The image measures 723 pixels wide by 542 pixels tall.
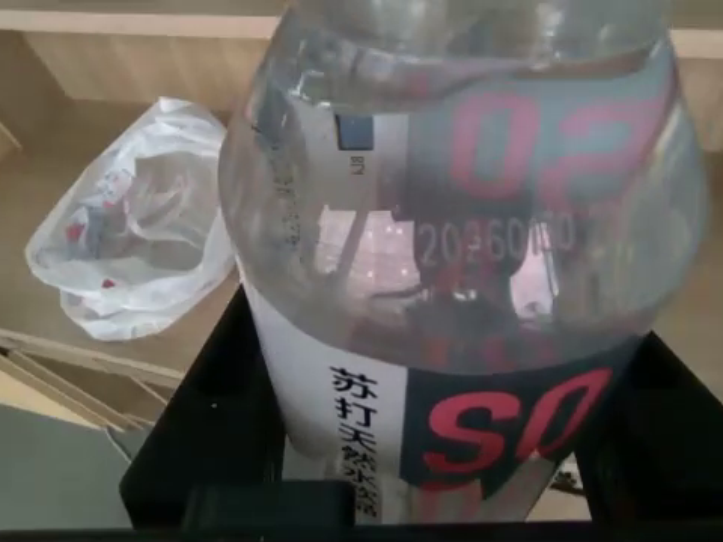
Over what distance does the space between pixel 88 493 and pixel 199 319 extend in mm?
898

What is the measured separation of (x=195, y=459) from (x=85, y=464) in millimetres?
1465

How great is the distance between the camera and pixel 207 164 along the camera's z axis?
28.36 inches

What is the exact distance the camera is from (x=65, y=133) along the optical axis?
0.924 metres

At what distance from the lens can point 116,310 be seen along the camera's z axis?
2.097 ft

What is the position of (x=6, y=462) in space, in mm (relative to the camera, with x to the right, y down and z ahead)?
(-936, 507, 1308)

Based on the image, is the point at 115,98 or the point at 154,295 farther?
the point at 115,98

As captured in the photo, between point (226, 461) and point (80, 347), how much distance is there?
0.698 meters

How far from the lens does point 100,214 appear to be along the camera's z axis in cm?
70.6

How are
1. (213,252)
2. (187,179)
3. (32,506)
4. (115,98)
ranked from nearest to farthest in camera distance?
(213,252) → (187,179) → (115,98) → (32,506)

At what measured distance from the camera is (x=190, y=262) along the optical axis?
677 mm

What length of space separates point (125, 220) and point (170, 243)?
0.257 ft

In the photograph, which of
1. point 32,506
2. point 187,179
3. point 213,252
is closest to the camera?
point 213,252

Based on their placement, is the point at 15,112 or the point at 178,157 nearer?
the point at 178,157

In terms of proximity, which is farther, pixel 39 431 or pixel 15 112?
pixel 39 431

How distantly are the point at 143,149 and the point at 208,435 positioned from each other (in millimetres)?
713

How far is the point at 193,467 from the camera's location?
0.067 meters

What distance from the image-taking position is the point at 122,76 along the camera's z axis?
2.935 feet

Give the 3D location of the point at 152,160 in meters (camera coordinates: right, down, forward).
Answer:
(-0.296, -0.158, 0.701)

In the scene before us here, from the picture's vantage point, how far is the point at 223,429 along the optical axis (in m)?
0.073

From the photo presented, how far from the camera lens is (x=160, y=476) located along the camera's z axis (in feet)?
0.215

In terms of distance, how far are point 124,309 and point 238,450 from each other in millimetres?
636

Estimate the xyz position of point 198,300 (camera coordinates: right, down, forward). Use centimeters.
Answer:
(-20.5, 3.6, 62.1)
